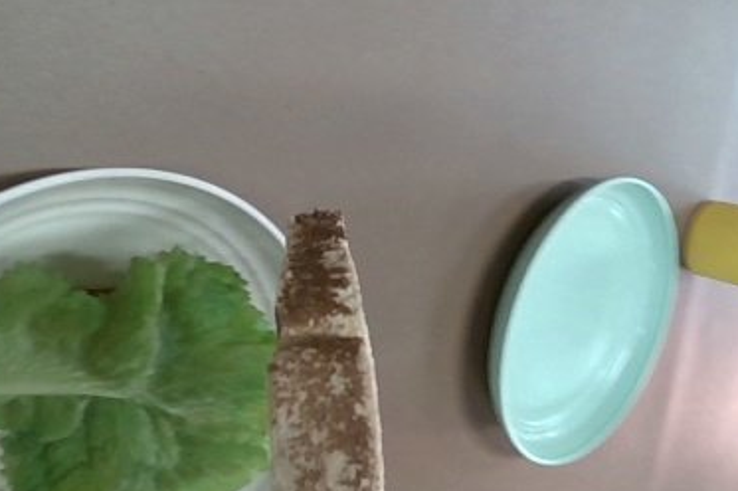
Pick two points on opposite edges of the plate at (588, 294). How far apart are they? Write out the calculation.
Physical size ≈ 19.7 cm
Edge pixels: (535, 459), (628, 179)
Size in pixels = √((628 − 535)² + (459 − 179)²) = 295 px
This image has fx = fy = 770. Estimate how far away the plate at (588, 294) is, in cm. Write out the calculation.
Depth = focal length × physical size ÷ size in pixels = 770 × 19.7 ÷ 295 = 51.4 cm
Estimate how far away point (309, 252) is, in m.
0.166
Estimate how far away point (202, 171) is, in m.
0.314
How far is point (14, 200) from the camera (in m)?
0.244
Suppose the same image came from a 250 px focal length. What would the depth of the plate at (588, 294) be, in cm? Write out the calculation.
Depth = focal length × physical size ÷ size in pixels = 250 × 19.7 ÷ 295 = 16.7 cm
